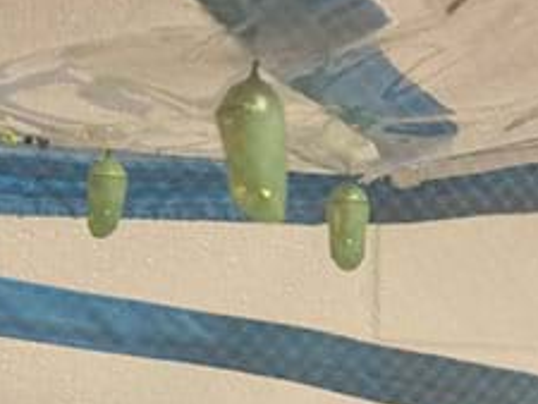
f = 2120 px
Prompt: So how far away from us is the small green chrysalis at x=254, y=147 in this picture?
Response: 38.5 cm

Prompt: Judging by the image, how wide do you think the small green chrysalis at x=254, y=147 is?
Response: 1.1 cm

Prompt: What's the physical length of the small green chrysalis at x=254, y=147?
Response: 2.8 cm

